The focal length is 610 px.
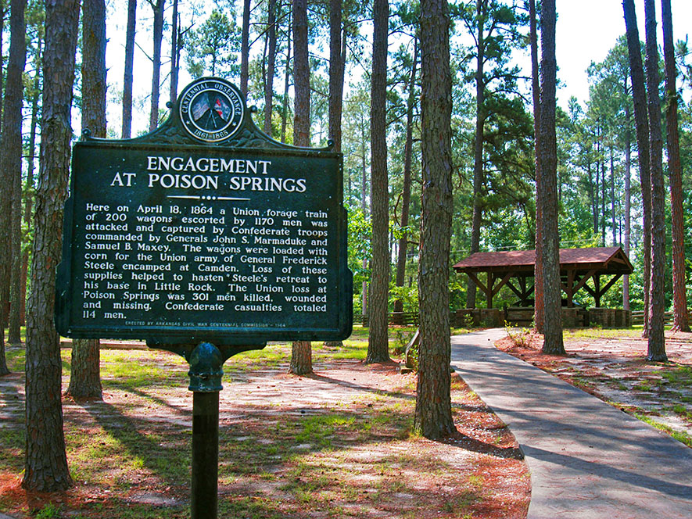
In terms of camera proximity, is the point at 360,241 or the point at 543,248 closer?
the point at 543,248

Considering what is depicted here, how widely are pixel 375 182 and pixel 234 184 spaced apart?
1067 cm

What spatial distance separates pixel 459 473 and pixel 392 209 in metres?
36.8

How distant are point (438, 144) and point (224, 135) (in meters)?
3.52

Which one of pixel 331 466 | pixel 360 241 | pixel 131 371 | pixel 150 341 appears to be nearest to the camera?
pixel 150 341

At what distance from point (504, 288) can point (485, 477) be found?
38843 millimetres

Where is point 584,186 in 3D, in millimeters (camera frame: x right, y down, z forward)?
(21501, -6593, 55347)

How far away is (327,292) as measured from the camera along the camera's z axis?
12.9 feet

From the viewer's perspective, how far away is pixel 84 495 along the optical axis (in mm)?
4940

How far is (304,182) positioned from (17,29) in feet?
43.1

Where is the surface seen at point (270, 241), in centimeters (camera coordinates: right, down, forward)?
(-48, -11, 394)

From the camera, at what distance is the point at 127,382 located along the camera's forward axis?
37.2ft

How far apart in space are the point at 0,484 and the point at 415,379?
7419 mm

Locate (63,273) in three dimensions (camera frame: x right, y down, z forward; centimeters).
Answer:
(-171, 9, 372)

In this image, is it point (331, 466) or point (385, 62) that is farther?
point (385, 62)

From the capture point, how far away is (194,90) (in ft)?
12.8

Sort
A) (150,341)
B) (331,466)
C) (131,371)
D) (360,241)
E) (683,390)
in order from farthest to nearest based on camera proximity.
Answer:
(360,241) → (131,371) → (683,390) → (331,466) → (150,341)

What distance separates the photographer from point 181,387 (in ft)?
36.0

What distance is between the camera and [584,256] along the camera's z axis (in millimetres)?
24612

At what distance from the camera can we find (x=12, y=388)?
10.5 meters

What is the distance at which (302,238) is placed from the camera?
397 centimetres

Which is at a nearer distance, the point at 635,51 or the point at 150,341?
the point at 150,341

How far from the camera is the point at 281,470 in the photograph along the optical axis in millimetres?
5567
